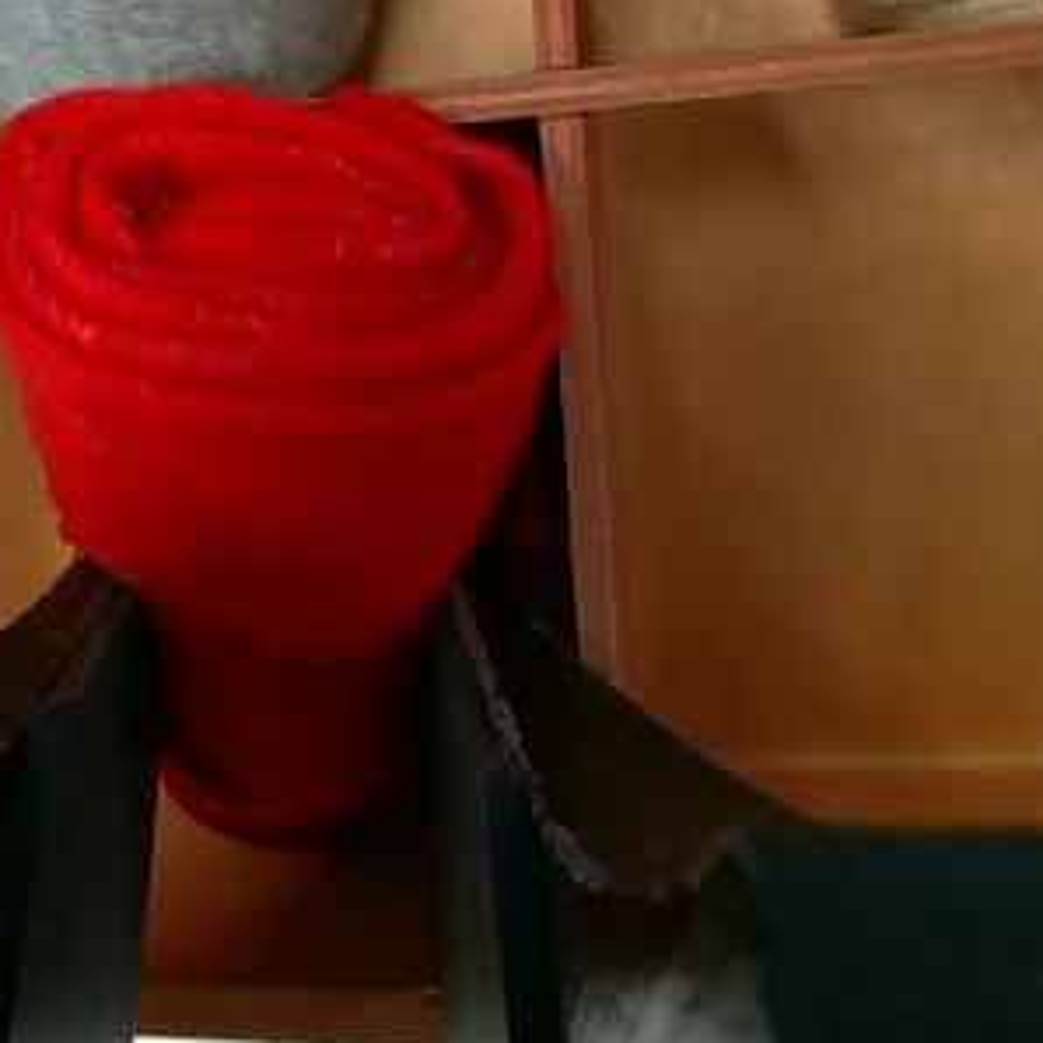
For the red sock located at (267, 358) to end up at the orange tray located at (925, 61), does it shift right or left?
Answer:
right
In this photo, which way must the red sock located at (267, 358) travel vertically to reach the orange tray located at (925, 61): up or down?
Answer:
up
is a 0.05 m opening between the fingers wide enough for the red sock located at (267, 358)? Reply YES or NO.
Answer:
YES
